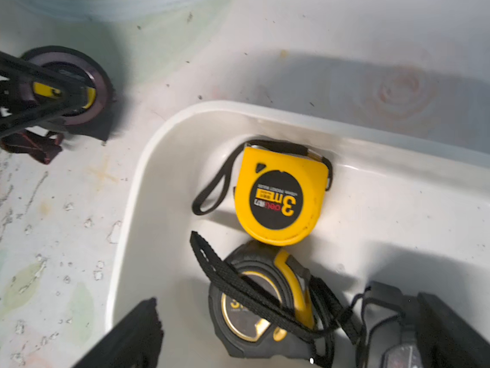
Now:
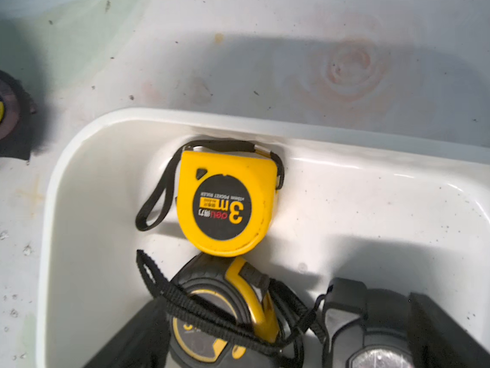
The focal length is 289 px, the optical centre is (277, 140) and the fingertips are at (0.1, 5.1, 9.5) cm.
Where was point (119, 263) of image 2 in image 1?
[173, 242]
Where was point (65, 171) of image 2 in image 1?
[154, 149]
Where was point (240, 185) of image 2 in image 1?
[294, 182]
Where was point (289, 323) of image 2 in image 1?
[323, 320]
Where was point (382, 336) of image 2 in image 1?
[415, 334]
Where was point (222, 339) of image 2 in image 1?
[266, 320]
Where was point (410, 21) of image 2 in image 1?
[458, 54]
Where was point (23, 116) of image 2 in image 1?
[108, 103]
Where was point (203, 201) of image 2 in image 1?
[259, 192]
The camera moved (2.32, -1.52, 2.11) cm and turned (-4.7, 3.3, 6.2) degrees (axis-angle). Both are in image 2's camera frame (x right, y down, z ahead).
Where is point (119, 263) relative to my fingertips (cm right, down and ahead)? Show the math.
Match in image 1: (173, 242)
Lens distortion: small
Without the rotation = (173, 242) rotated by (4.7, -3.3, -6.2) degrees = (167, 229)
Shift in x = 167 - 119 = 48 px
Pixels from centre = 167 - 277 = -110 px
Depth = (focal length × move right - pixels from centre × move ahead) / shift = (289 × 2.32 - (-110) × 2.11) / 48 = (670.48 - (-232.1)) / 48 = 902.58 / 48 = 18.8 cm
Right of the camera ≈ -10.3 cm
Down from the camera ≈ 7.4 cm
Offset = (right, down, depth) - fingertips = (-10.3, 7.4, 18.8) - (0.1, 5.1, 9.5) = (-10.4, 2.3, 9.3) cm
Between the fingers? no
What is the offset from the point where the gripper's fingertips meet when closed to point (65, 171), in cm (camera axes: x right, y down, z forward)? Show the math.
Match in image 1: (154, 149)
Lens distortion: small
Without the rotation = (154, 149) rotated by (4.7, -3.3, -6.2) degrees = (134, 140)
Shift in x = 134 - 65 = 69 px
Pixels from centre = 134 - 277 = -143 px
Depth = (focal length × move right - pixels from centre × move ahead) / shift = (289 × 2.32 - (-143) × 2.11) / 69 = (670.48 - (-301.73)) / 69 = 972.21 / 69 = 14.1 cm
Right of the camera = (x - centre x) × depth / focal length = (65 - 277) × 14.1 / 289 = -10.3 cm
Down from the camera = (y - centre y) × depth / focal length = (171 - 140) × 14.1 / 289 = 1.5 cm
Offset = (right, down, depth) - fingertips = (-10.3, 1.5, 14.1) - (0.1, 5.1, 9.5) = (-10.4, -3.6, 4.6) cm
Between the fingers? no
